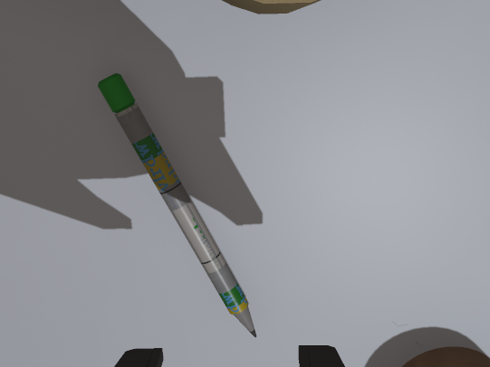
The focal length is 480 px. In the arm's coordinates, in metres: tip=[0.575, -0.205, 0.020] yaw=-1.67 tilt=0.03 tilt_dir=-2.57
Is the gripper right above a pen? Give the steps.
Pen: at (175, 195)
Going straight down, the gripper lands at: (236, 259)
Error right in the image ≈ -0.020 m
Error up in the image ≈ 0.030 m
Image right, in the arm's axes = (cos(yaw), sin(yaw)) = (cos(-1.67), sin(-1.67)) = (-0.099, -0.995)
Image up, in the arm's axes = (-sin(yaw), cos(yaw)) = (0.995, -0.099)
Move = error right × image right + error up × image up = -0.020 × (-0.099, -0.995) + 0.030 × (0.995, -0.099) = (0.032, 0.017) m
Target = tip + move = (0.575, -0.205) + (0.032, 0.017) = (0.607, -0.188) m
Length of the move = √(0.032² + 0.017²) = 0.036 m
Lined up (within 0.02 m)? 0.036 ≥ 0.02, so no
